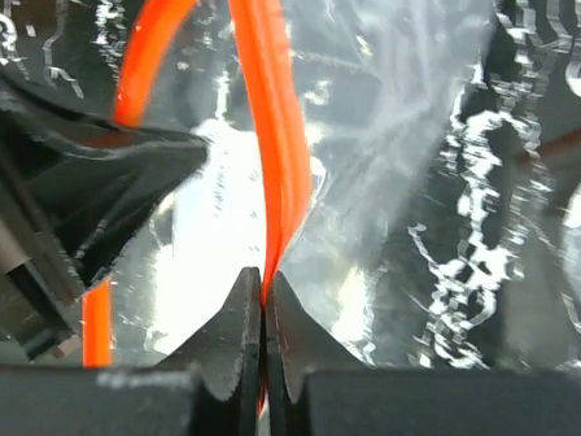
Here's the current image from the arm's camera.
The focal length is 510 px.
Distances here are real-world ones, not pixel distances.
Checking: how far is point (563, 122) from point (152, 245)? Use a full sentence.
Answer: distance from point (563, 122) to point (152, 245) is roughly 357 mm
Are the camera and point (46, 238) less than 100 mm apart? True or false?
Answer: false
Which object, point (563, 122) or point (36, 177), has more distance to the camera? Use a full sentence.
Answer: When point (563, 122) and point (36, 177) are compared by camera distance, the farther is point (563, 122).
